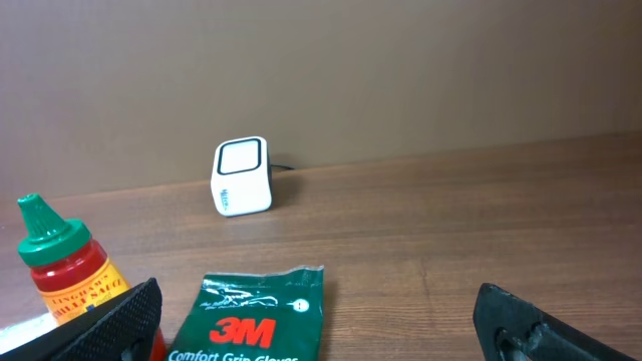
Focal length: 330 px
(1) Quick check: fingertips to the bag seen at column 255, row 317, along the approach axis, how far (cm)? No need to be exact. Just the number.
Solution: 15
(2) What's the horizontal offset of the bag seen at column 255, row 317 from the tool tip in this view (cm)? No need to be exact. Just the number. Positive means right.
Solution: -6
